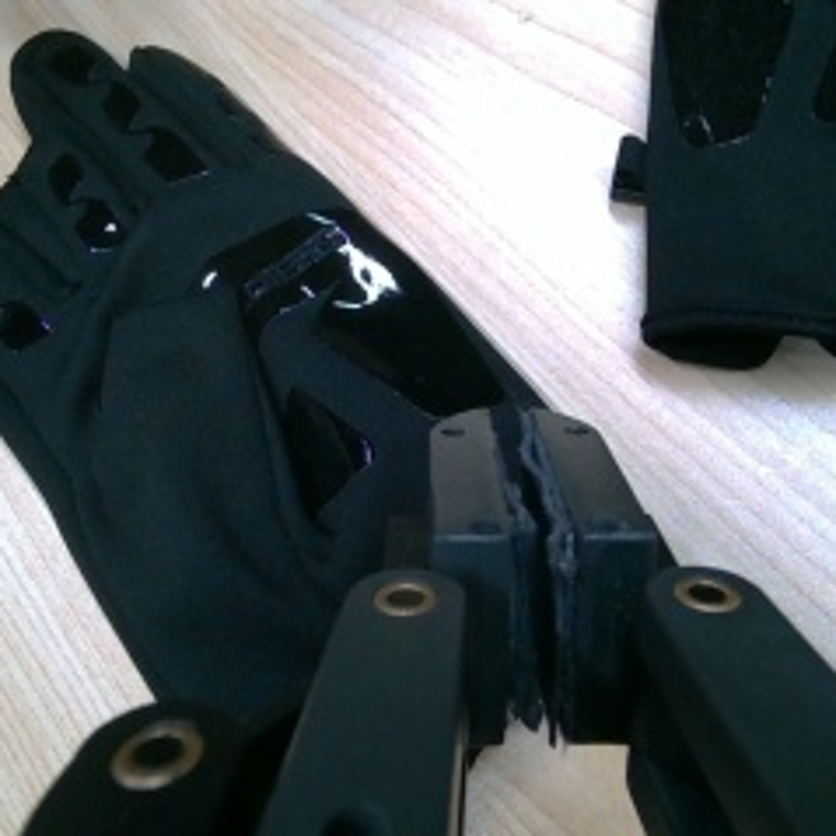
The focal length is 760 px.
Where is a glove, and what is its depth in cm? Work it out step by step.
Position in the image: (215, 358)
Edges: (41, 488), (336, 193)
Size in the image = √((336 − 41)² + (488 − 193)²) = 417 px
Physical size ≈ 9.6 cm
Distance from the camera = focal length × physical size / size in the image = 760 × 9.6 / 417 = 17.5 cm
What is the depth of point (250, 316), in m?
0.170
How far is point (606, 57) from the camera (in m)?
0.193
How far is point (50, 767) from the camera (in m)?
0.159
